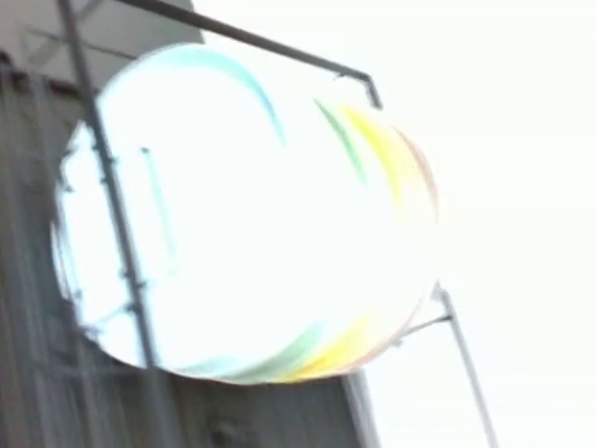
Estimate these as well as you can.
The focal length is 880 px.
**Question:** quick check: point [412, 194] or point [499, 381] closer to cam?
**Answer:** point [412, 194]

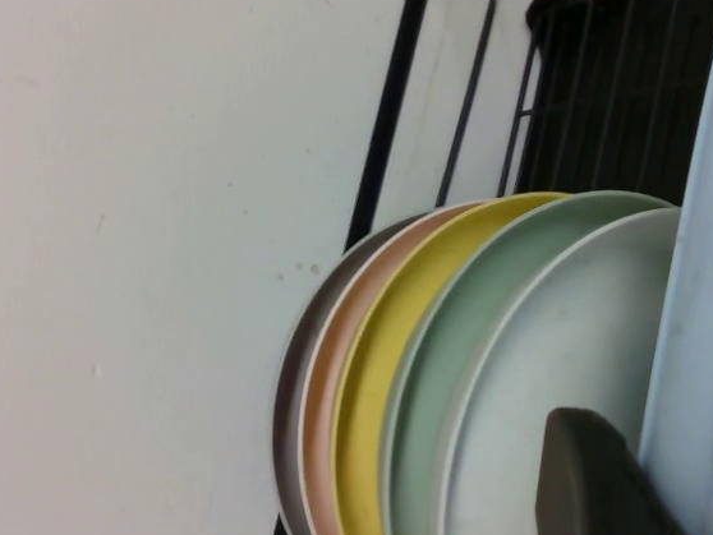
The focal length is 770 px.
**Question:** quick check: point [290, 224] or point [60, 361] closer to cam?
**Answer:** point [60, 361]

